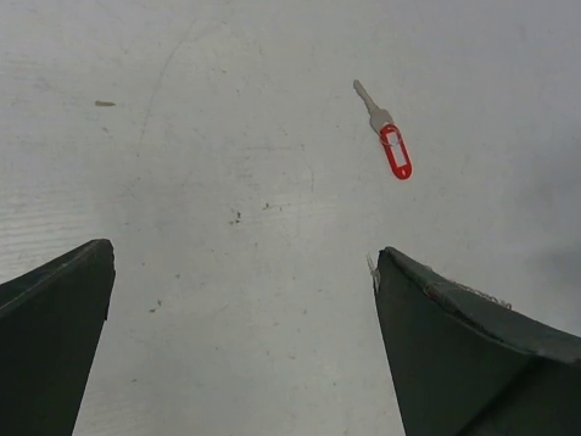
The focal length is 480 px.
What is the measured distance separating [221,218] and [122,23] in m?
0.145

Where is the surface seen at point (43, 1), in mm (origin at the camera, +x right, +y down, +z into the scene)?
(-153, -134, 280)

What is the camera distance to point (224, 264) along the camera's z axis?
31.5cm

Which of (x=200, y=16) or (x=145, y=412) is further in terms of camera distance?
(x=200, y=16)

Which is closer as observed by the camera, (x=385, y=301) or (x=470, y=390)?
(x=470, y=390)

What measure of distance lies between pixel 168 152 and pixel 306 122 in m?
0.115

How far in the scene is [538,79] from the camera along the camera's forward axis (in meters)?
0.552

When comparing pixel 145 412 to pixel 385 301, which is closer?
pixel 385 301

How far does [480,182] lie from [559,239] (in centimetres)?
12.6

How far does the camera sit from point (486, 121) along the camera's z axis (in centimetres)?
48.8

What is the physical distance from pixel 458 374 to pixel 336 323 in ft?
0.882

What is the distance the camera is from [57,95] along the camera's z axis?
0.906ft

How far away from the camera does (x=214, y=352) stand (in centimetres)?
30.2

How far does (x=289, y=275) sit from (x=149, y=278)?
0.325 ft

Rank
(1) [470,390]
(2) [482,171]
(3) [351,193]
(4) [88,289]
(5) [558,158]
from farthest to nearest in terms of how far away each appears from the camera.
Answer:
(5) [558,158] > (2) [482,171] > (3) [351,193] > (4) [88,289] > (1) [470,390]

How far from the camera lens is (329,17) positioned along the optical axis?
15.82 inches

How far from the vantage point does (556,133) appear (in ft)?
1.803

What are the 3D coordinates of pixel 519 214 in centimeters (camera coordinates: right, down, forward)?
(22.6, -0.4, 48.8)

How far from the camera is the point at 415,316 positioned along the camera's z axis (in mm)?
113

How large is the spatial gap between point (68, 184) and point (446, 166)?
1.061 feet

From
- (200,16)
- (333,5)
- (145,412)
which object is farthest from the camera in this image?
(333,5)

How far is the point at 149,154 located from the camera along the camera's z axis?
0.986 feet

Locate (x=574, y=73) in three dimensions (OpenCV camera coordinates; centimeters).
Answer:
(34.5, -17.6, 59.5)
